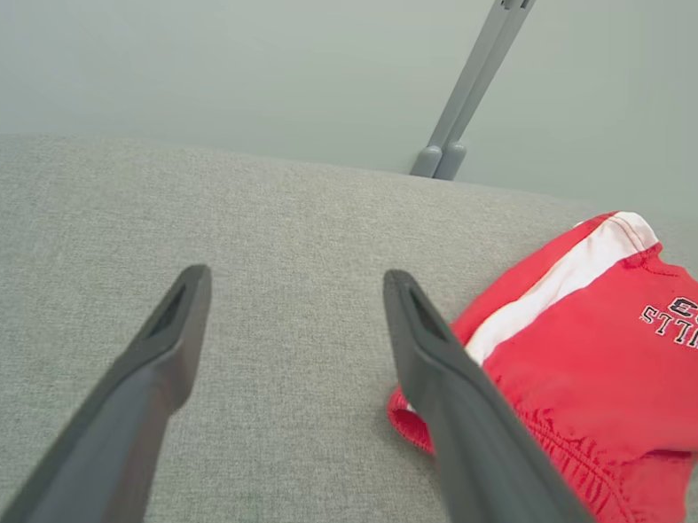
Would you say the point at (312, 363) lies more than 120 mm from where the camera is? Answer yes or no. yes
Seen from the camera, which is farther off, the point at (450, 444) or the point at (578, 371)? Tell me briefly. The point at (578, 371) is more distant.
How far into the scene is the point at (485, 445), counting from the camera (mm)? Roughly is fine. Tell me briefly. Approximately 67 mm.
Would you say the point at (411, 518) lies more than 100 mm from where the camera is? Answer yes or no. yes
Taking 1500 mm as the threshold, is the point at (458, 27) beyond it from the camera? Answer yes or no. no
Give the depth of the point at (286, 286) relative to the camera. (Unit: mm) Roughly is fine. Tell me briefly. Maybe 279 mm.
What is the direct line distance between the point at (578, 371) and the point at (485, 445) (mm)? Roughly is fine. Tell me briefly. It comes to 234 mm.
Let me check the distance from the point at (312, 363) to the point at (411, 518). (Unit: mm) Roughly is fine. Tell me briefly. About 90 mm apart.
